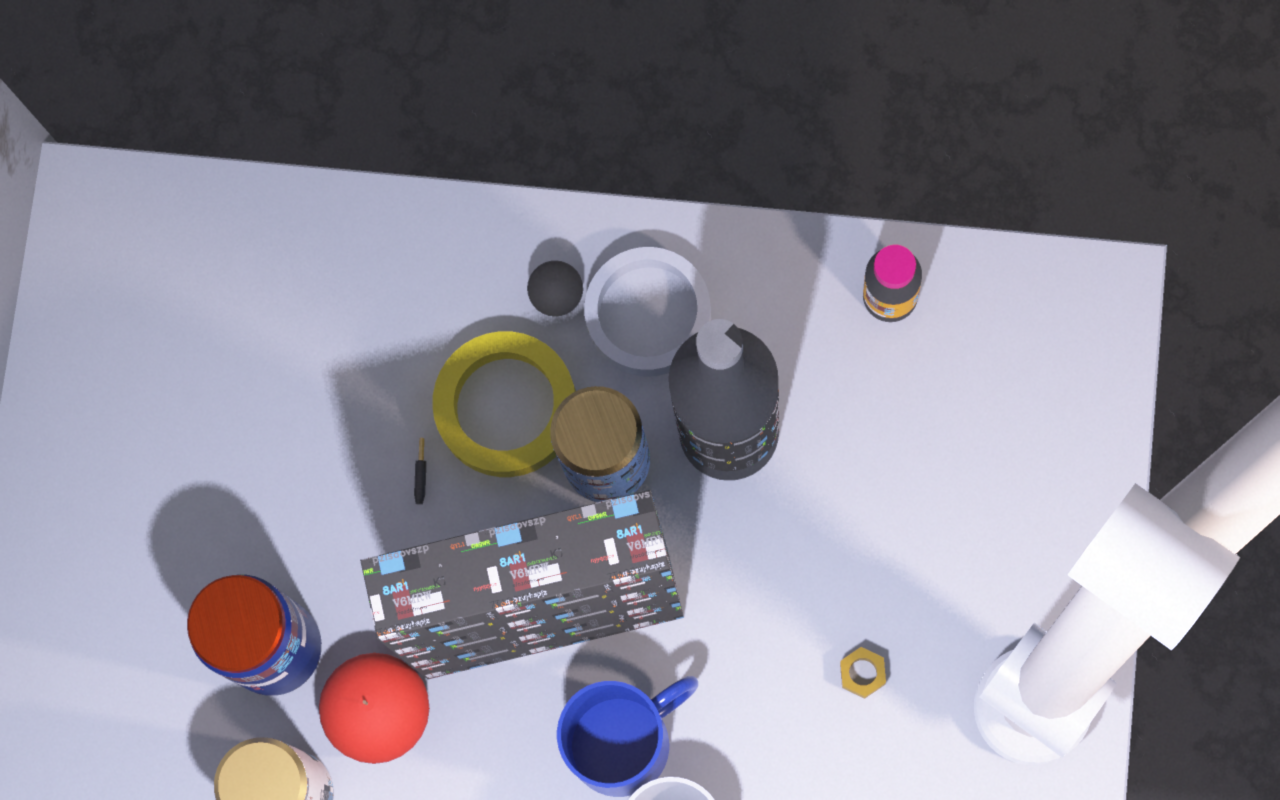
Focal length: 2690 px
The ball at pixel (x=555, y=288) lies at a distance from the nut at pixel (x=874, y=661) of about 0.4 meters.
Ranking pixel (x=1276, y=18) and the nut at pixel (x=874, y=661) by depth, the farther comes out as pixel (x=1276, y=18).
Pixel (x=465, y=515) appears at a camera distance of 2.0 meters.
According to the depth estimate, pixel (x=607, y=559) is 1.8 meters from the camera.
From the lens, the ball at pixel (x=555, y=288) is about 2.0 meters away.
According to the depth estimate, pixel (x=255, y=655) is 1.9 meters from the camera.
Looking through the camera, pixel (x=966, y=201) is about 2.8 meters away.
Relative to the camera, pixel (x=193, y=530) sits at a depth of 2.0 meters.
